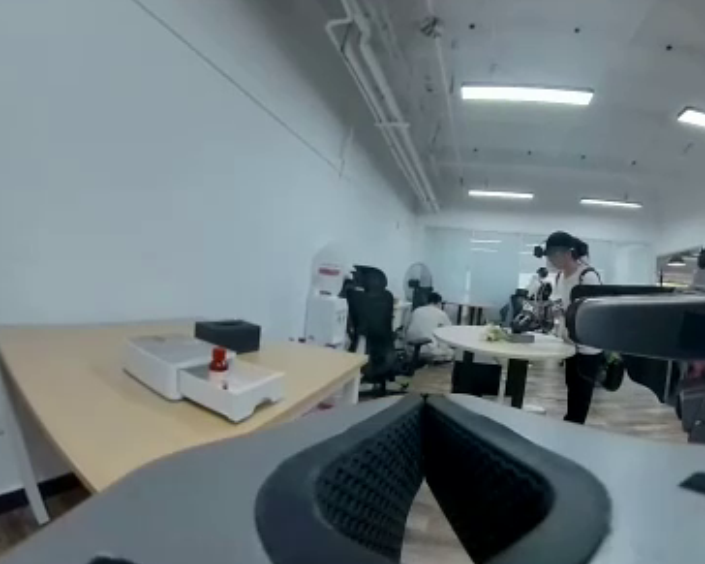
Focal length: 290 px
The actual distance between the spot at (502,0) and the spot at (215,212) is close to 2.83 m.
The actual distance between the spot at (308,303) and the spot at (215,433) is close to 2.18 m.
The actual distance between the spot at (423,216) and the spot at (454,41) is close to 3.57 m.
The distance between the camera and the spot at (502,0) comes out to 1.62 m.
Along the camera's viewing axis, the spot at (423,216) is 5.64 m out.
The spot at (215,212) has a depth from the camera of 1.66 m.
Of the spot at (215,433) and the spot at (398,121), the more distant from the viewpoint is the spot at (398,121).
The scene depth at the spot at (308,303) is 2.70 m.
